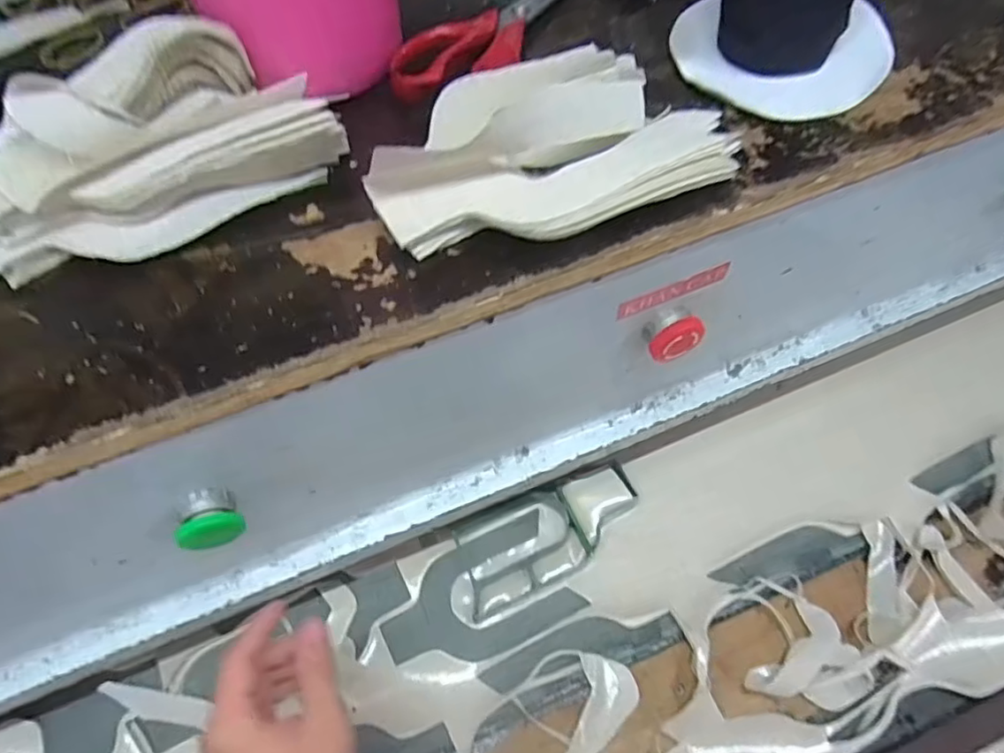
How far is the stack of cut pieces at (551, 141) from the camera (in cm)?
33.9
